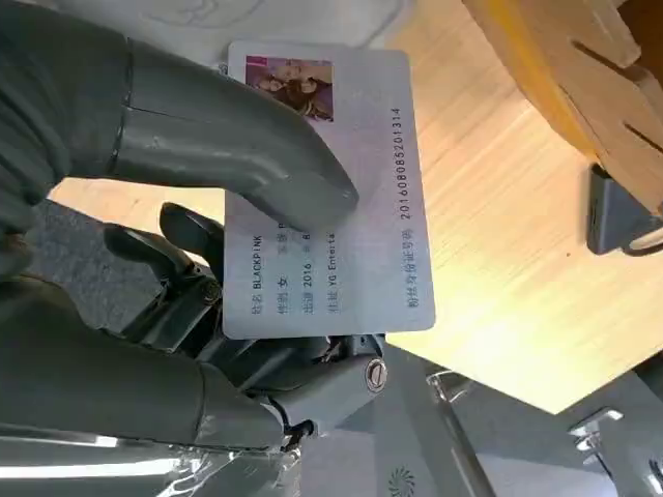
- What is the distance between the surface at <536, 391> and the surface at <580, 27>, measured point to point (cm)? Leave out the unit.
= 44.1
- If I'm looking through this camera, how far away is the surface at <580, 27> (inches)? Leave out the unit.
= 3.7
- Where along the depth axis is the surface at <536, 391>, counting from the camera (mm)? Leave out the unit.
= 456
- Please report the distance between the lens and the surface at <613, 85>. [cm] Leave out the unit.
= 10.0
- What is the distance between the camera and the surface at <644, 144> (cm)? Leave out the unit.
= 10.9
